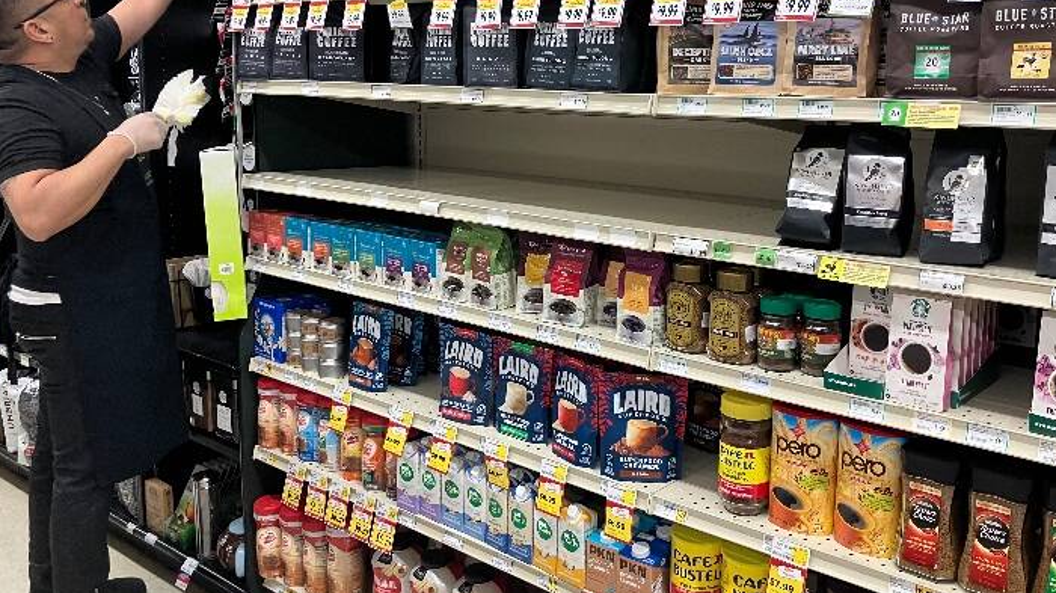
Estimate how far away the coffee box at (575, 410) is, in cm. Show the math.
Opposite edges: (578, 356), (574, 466)
Actual size ≈ 28.6 cm
Size in pixels = √((578 - 574)² + (466 - 356)²) = 110 px
Focal length ≈ 990 px
Depth = focal length × actual size / size in pixels = 990 × 28.6 / 110 = 257.4 cm
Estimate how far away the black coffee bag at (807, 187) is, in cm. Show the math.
Opposite edges: (818, 125), (805, 248)
Actual size ≈ 25.9 cm
Size in pixels = √((818 - 805)² + (248 - 125)²) = 124 px
Depth = focal length × actual size / size in pixels = 990 × 25.9 / 124 = 206.8 cm
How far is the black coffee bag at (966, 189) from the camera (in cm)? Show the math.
Opposite edges: (966, 129), (959, 266)
Actual size ≈ 26.4 cm
Size in pixels = √((966 - 959)² + (266 - 129)²) = 137 px
Depth = focal length × actual size / size in pixels = 990 × 26.4 / 137 = 190.8 cm
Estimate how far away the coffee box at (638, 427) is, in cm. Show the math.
Opposite edges: (643, 373), (643, 483)
Actual size ≈ 27.2 cm
Size in pixels = 483 - 373 = 110 px
Depth = focal length × actual size / size in pixels = 990 × 27.2 / 110 = 244.8 cm
